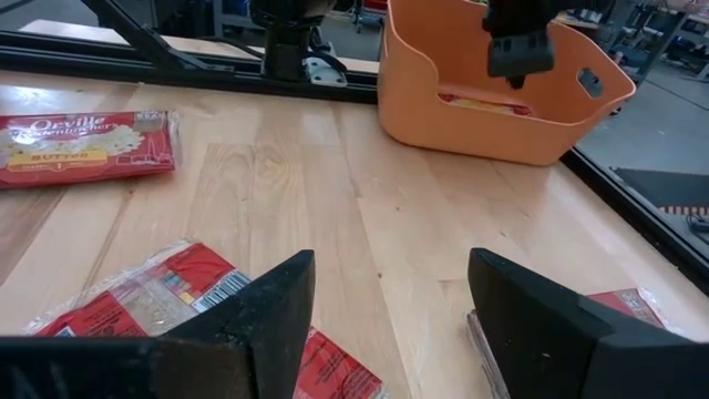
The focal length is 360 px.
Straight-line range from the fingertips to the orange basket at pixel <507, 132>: 0.33 meters.
